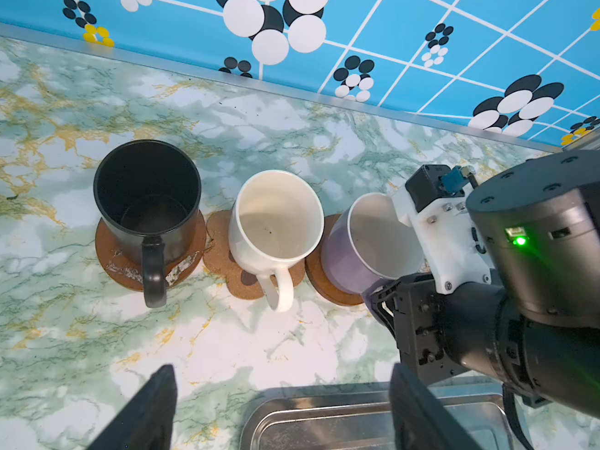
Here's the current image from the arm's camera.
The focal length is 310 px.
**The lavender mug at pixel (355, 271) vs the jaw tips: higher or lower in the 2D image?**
In the 2D image, the lavender mug at pixel (355, 271) appears higher than the jaw tips.

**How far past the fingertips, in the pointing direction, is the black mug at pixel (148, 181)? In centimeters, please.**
Around 22.3 centimeters to go.

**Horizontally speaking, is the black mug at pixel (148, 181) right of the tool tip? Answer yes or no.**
No

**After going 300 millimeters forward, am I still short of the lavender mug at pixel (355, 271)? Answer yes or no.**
No

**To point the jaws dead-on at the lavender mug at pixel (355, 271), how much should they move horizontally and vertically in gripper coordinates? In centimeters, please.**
Move 7.9 centimeters to the right and 10.6 centimeters down.

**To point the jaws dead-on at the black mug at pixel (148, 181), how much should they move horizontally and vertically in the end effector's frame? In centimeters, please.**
Aligning the claw with the black mug at pixel (148, 181) in gripper coordinates takes 12.9 centimeters to the left and 3.1 centimeters down.

